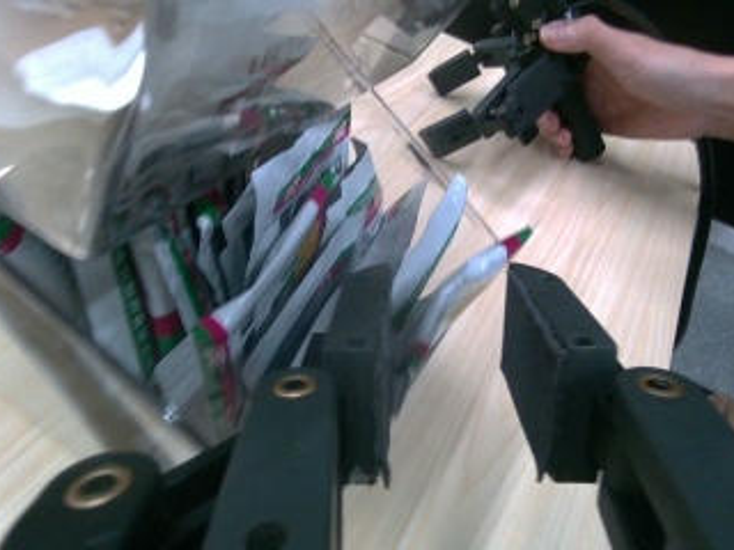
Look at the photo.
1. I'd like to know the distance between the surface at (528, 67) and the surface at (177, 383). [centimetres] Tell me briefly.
approx 30.4 cm
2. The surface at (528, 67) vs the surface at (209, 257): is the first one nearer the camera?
No
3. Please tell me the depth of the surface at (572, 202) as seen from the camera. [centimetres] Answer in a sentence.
It's 35.2 cm away.
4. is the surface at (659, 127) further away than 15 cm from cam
Yes
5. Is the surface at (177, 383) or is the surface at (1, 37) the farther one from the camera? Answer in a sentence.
That would be the surface at (177, 383).
